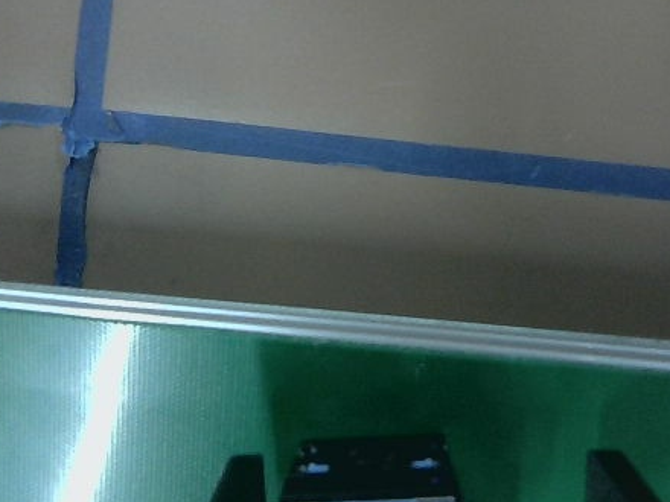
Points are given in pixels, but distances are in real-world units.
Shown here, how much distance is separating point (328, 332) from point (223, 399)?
2.8 centimetres

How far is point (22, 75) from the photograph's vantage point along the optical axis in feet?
0.735

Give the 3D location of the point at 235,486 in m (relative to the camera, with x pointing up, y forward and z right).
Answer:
(-0.045, 0.138, -0.019)

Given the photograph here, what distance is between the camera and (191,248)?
22.6cm

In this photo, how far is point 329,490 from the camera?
0.492 ft

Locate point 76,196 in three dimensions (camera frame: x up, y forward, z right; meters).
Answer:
(0.017, 0.226, -0.081)

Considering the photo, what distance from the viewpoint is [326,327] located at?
0.160 metres

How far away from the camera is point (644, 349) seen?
0.158 meters

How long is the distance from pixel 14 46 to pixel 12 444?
12.5 cm

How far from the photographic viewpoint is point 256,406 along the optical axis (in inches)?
6.39

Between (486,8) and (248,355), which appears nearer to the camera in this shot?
(248,355)

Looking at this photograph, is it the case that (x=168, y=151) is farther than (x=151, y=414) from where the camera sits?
Yes

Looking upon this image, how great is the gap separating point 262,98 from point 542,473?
0.135 meters

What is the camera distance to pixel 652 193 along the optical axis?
0.214 m

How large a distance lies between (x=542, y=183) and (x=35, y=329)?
0.483 feet

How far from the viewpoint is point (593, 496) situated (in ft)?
0.476

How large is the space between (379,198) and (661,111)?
9.1 centimetres

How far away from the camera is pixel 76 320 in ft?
0.531

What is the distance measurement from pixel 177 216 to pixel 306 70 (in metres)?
0.062

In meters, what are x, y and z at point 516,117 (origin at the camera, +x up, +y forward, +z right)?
(0.041, 0.215, 0.057)

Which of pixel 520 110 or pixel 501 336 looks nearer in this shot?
pixel 501 336
